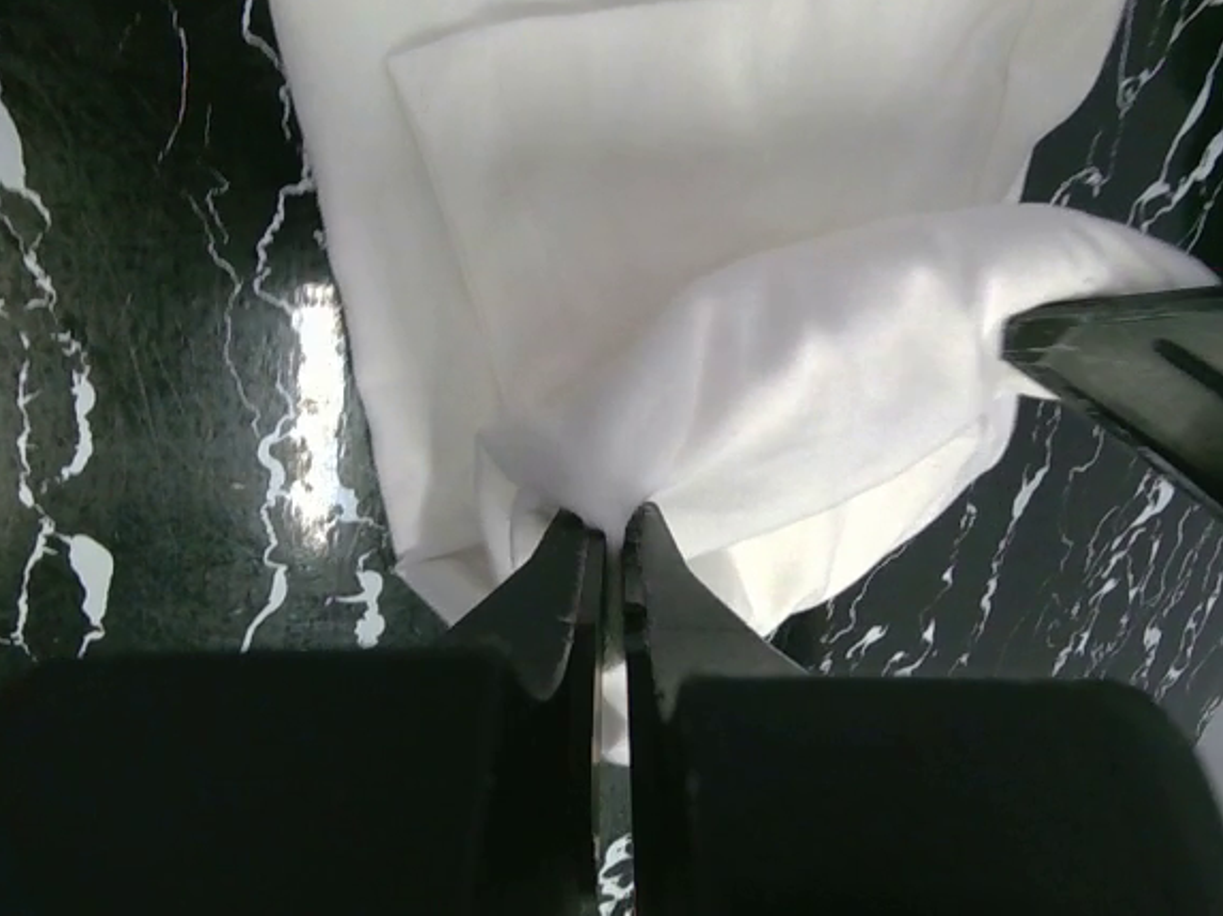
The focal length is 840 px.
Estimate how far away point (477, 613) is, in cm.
9.1
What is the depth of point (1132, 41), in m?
0.293
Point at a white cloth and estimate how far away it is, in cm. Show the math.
Location: (652, 148)
Opposite edges: (334, 261), (1187, 261)
Size in the image = 1187 - 334 = 853 px
Physical size: about 21.0 cm
Depth = focal length * physical size / size in the image = 840 * 21.0 / 853 = 20.7 cm
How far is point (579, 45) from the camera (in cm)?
19.9
